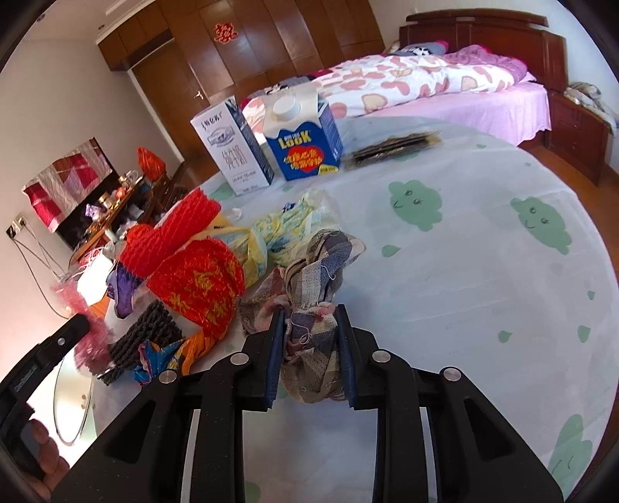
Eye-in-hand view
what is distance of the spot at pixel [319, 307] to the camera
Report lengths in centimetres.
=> 11.2 cm
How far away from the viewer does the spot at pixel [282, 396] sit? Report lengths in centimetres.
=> 12.6 cm
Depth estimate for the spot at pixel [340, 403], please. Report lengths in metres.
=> 0.112 m
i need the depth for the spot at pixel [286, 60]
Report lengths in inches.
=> 94.7 in
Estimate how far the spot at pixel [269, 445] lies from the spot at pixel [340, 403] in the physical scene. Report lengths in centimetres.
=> 5.0 cm
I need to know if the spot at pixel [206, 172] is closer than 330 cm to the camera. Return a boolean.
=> true
